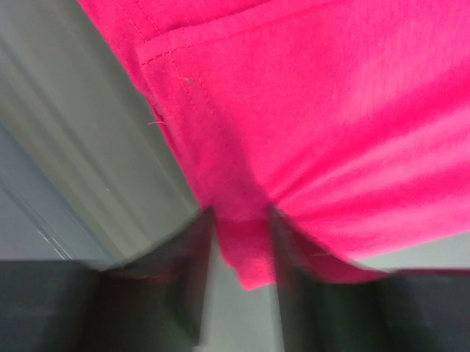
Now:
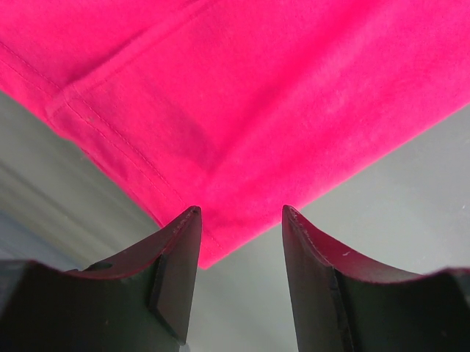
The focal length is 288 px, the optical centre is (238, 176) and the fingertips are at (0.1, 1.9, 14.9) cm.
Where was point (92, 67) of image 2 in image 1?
[207, 16]
